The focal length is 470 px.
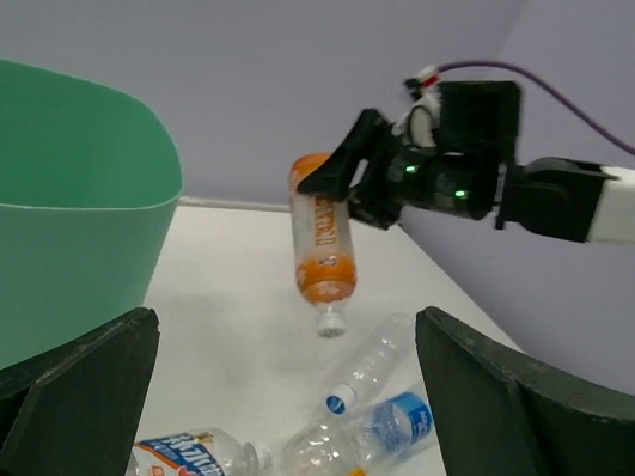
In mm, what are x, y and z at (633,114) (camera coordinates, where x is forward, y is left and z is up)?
(794, -523, 205)

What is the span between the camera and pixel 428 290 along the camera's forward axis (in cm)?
90.2

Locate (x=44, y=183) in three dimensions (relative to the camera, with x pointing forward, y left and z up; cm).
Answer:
(43.7, 25.9, 5.2)

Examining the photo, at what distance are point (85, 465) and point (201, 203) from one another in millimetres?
764

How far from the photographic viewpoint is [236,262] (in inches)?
28.57

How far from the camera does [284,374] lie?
57.0 cm

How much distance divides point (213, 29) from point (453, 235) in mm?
665

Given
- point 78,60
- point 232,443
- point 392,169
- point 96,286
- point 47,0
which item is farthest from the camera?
point 78,60

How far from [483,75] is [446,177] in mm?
687

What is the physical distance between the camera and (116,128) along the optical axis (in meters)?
0.427

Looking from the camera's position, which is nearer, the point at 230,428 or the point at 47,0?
the point at 230,428

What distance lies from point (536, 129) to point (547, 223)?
0.614 metres

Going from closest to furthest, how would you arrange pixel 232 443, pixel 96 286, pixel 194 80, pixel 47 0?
pixel 96 286, pixel 232 443, pixel 47 0, pixel 194 80

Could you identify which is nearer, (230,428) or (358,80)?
(230,428)

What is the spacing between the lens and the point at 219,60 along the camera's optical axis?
0.723 meters

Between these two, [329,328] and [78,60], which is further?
[78,60]

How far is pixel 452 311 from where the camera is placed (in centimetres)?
86.8

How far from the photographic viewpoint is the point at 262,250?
2.566ft

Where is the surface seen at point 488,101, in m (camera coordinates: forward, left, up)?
(0.396, -0.142, 0.113)

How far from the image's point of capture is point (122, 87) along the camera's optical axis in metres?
0.677

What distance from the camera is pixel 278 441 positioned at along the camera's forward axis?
0.487 m

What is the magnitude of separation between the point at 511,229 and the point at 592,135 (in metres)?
0.220

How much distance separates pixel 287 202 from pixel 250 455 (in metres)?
0.631
